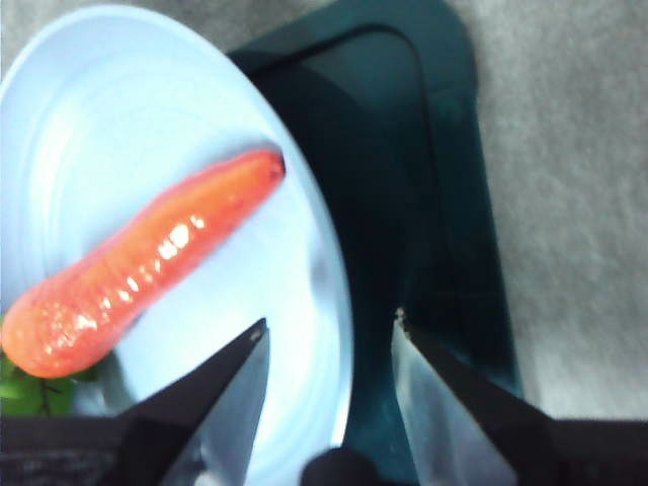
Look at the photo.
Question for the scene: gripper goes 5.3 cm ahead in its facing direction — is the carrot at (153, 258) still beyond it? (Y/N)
N
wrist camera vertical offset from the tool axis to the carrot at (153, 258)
Move 1.4 cm up.
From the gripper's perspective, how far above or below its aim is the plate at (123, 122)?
Shift 5.2 cm up to line up.
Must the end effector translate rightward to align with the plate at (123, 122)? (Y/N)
N
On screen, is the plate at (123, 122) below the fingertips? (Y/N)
N.
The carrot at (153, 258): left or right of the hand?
Left for the carrot at (153, 258).
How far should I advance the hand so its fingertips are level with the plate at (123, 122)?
Still 6.9 cm.
